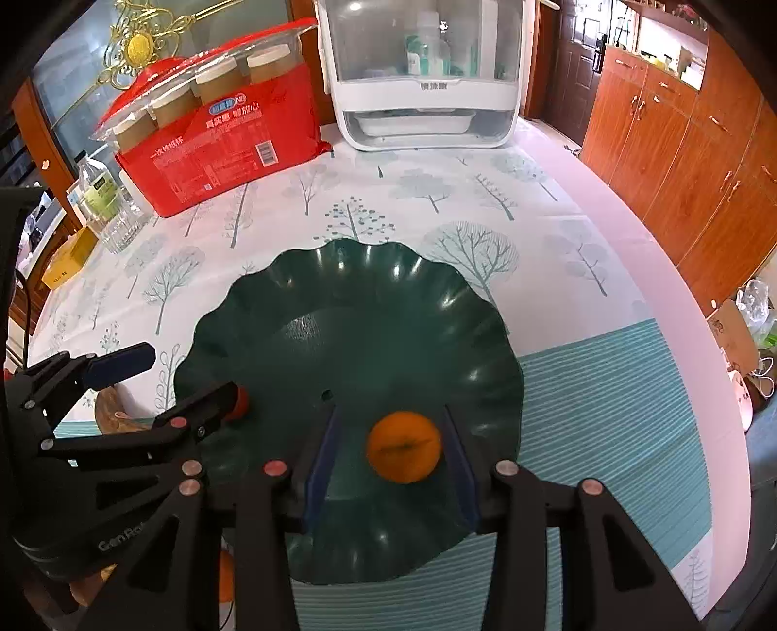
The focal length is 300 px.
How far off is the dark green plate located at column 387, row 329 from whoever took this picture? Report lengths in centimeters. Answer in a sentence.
Looking through the camera, the dark green plate located at column 387, row 329 is about 20.9 cm away.

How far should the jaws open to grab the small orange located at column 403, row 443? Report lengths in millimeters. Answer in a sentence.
The small orange located at column 403, row 443 measures 39 mm across.

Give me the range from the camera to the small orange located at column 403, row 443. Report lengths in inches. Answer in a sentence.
Along the camera's viewing axis, the small orange located at column 403, row 443 is 5.6 in out.

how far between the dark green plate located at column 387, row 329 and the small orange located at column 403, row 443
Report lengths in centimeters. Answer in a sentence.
distance from the dark green plate located at column 387, row 329 to the small orange located at column 403, row 443 is roughly 8.8 cm

